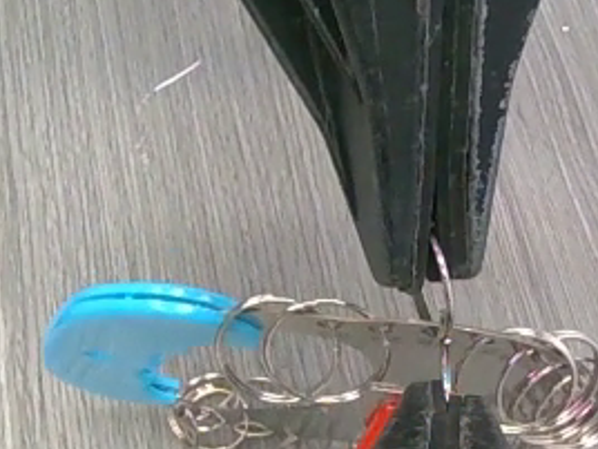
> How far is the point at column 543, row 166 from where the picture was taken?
The point at column 543, row 166 sits about 0.377 metres away.
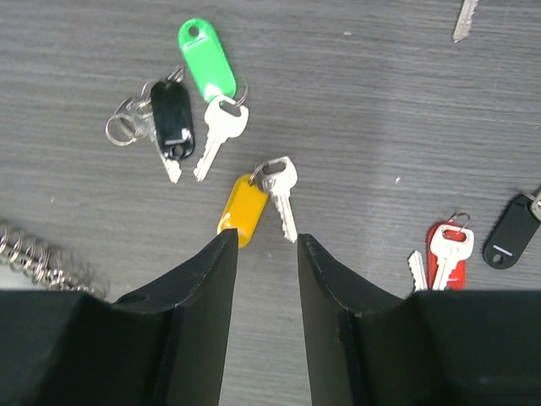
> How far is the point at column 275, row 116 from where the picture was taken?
The point at column 275, row 116 sits about 0.198 metres away.
